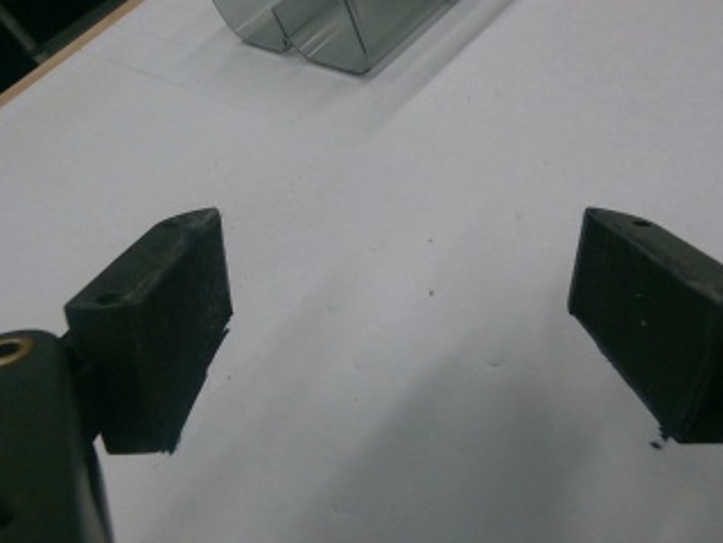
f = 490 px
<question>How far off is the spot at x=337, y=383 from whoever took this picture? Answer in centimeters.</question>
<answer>About 13.3 cm.</answer>
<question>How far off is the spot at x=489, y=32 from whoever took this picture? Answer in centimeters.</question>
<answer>About 20.5 cm.</answer>
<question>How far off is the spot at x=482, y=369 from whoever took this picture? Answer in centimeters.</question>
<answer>About 12.2 cm.</answer>
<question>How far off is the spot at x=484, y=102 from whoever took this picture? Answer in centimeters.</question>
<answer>About 18.0 cm.</answer>
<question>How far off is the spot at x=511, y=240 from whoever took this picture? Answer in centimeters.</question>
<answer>About 14.1 cm.</answer>
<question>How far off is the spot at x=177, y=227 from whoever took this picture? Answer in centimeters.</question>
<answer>About 9.9 cm.</answer>
